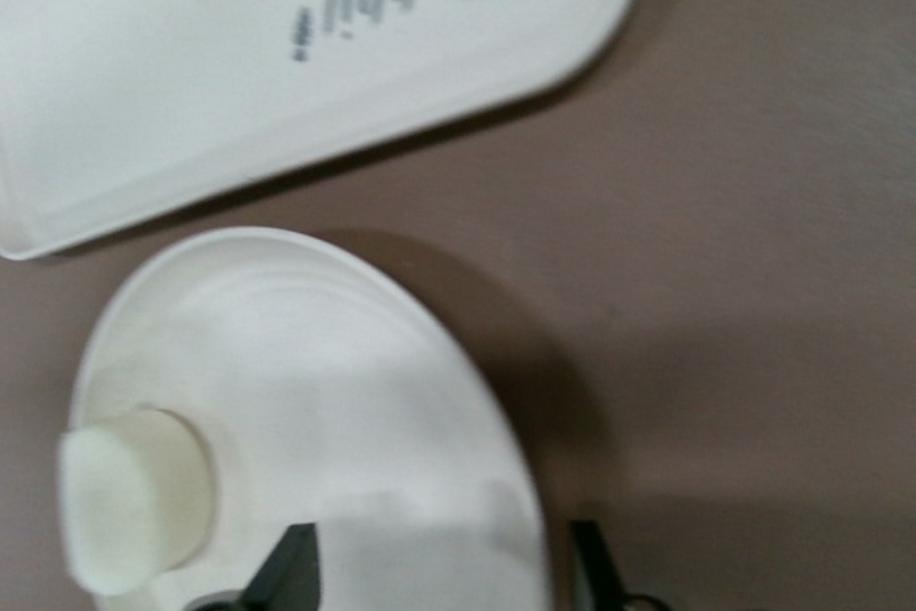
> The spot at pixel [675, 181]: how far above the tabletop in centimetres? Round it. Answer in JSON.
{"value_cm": 0}
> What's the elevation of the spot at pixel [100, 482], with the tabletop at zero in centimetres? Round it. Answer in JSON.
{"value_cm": 4}
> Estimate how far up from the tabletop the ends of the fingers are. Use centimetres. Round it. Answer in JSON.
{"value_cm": 3}
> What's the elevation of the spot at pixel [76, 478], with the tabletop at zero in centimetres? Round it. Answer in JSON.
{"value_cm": 4}
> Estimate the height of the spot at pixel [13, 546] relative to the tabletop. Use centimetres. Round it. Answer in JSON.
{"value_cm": 0}
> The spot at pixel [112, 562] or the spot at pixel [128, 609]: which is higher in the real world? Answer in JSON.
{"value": "spot at pixel [112, 562]"}
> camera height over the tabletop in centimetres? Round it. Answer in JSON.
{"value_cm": 16}
